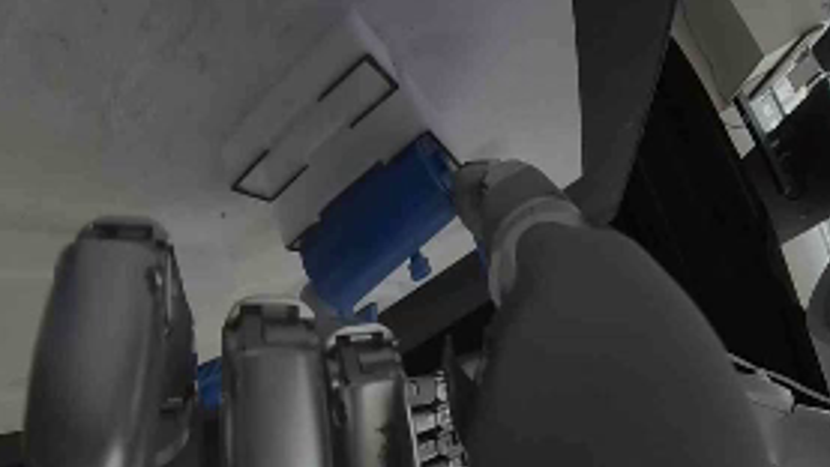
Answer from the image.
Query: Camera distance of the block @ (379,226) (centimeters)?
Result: Approximately 13.3 cm.
